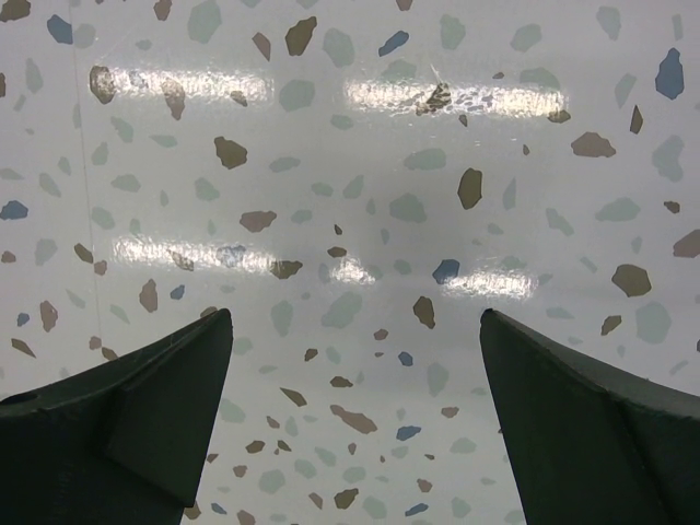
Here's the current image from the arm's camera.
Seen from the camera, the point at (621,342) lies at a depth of 0.233 metres.
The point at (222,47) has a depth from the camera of 0.216 metres.
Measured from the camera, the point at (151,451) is 0.092 metres away.
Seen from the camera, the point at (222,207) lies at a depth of 0.237 metres.
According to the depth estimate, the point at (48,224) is 0.251 metres from the camera.
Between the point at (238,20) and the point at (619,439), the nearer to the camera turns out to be the point at (619,439).
